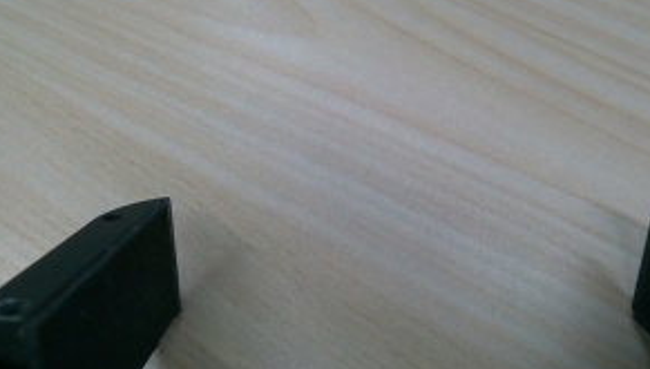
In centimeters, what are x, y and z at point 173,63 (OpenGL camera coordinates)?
(-3.9, 3.1, -12.8)

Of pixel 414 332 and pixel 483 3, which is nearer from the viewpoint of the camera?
pixel 414 332

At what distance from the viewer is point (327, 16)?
0.436ft

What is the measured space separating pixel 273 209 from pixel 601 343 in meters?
0.071

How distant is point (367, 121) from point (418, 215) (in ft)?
0.088

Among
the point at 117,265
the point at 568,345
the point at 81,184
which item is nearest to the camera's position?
the point at 117,265

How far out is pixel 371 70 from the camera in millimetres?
124

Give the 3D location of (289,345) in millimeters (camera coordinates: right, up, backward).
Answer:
(-7, -31, -94)

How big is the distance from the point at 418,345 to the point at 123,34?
4.29 inches

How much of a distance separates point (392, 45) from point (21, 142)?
0.307 ft

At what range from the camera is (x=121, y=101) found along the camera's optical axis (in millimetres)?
123

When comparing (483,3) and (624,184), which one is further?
(483,3)

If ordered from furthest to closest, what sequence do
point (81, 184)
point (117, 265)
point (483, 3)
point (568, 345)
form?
point (483, 3)
point (81, 184)
point (568, 345)
point (117, 265)

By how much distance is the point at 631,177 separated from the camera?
106 millimetres

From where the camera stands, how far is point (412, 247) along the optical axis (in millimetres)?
101

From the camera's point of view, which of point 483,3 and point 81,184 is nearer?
point 81,184

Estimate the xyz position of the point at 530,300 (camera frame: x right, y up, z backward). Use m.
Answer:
(0.041, -0.023, -0.095)

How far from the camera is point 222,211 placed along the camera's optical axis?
0.107 metres

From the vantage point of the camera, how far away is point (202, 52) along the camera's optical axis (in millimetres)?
129

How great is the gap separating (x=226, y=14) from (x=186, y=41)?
14 mm

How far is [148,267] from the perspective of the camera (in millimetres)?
76

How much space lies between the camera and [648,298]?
0.268ft

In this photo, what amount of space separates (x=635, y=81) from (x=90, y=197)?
13.4 centimetres
